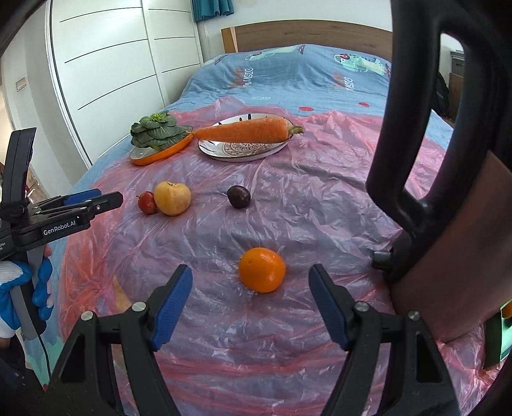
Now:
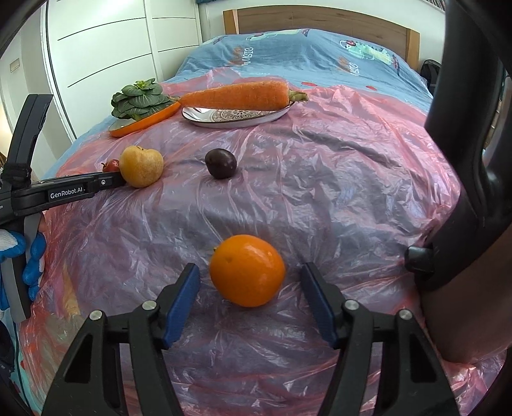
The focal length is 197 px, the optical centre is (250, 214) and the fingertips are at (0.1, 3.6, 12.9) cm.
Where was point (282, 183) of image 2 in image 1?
[284, 210]
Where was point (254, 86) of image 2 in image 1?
[258, 124]
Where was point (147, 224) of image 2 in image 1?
[188, 243]
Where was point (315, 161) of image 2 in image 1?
[308, 192]
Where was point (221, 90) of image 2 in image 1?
[231, 126]
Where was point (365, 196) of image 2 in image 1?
[344, 217]
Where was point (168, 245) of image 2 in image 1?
[207, 258]
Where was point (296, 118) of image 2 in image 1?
[294, 149]
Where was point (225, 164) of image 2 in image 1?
[242, 198]
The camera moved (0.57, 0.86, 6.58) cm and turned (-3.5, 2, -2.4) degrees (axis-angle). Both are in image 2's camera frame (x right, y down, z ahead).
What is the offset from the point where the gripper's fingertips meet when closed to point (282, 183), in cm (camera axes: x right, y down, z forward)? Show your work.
Same point in image 1: (284, 210)
Lens distortion: too large to triangulate
Depth by eye ≈ 15.1 cm
Right of the camera = (x - centre x) * depth / focal length = (282 - 250) * 15.1 / 197 = 2.5 cm
Down from the camera = (y - centre y) * depth / focal length = (183 - 214) * 15.1 / 197 = -2.4 cm
From the fingertips = (right, down, depth) - fingertips = (2.5, -2.4, 15.1) - (0.1, 3.6, 12.9) = (2.4, -6.0, 2.2) cm
Would closing now pinch that exact spot? no
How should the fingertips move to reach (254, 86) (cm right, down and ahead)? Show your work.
Same point in image 1: (258, 124)
Lens distortion: too large to triangulate
Depth by eye ≈ 24.3 cm
Right of the camera ≈ 0.6 cm
Down from the camera ≈ -18.6 cm
From the fingertips = (right, down, depth) - fingertips = (0.6, -18.6, 24.3) - (0.1, 3.6, 12.9) = (0.5, -22.2, 11.4) cm
Would closing now pinch that exact spot? no
